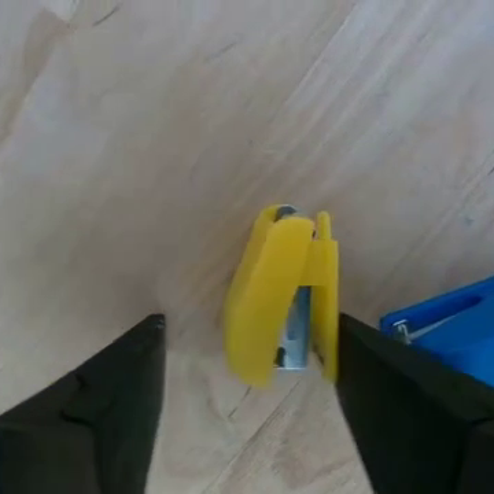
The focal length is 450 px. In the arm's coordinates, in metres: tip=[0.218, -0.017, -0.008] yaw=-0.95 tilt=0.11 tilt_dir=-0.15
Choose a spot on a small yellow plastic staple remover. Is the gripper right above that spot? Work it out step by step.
Small yellow plastic staple remover: at (283, 297)
Spot straight below the gripper: (244, 329)
Offset right in the picture ≈ 0.005 m
Offset up in the picture ≈ 0.014 m
Picture right, in the arm's axes = (cos(yaw), sin(yaw)) = (cos(-0.95), sin(-0.95)) = (0.582, -0.813)
Picture up, in the arm's axes = (-sin(yaw), cos(yaw)) = (0.813, 0.582)
Move = offset right · picture right + offset up · picture up = 0.005 · (0.582, -0.813) + 0.014 · (0.813, 0.582) = (0.014, 0.004) m
New position = tip + move = (0.218, -0.017) + (0.014, 0.004) = (0.232, -0.013) m
Distance to move = √(0.014² + 0.004²) = 0.015 m
Lined up (within 0.02 m)? 0.015 < 0.02, so yes
